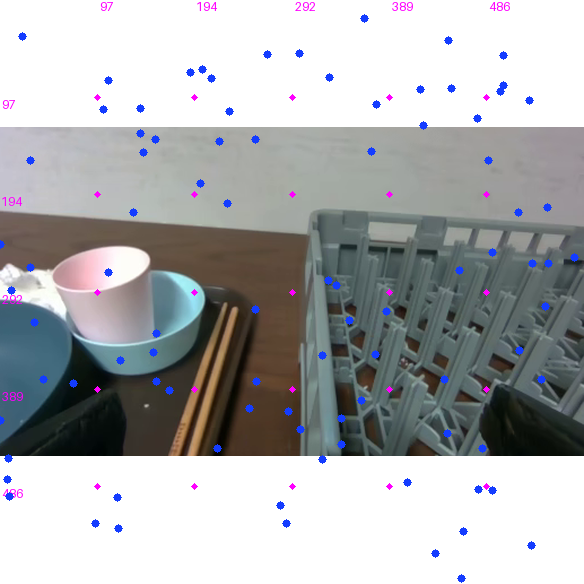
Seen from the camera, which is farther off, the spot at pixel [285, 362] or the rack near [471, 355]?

the spot at pixel [285, 362]

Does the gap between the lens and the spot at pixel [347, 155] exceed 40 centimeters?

yes

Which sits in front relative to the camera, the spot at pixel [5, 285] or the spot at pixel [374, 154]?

the spot at pixel [5, 285]

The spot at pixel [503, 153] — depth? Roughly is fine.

around 54 centimeters

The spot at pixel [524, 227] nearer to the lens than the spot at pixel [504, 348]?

no

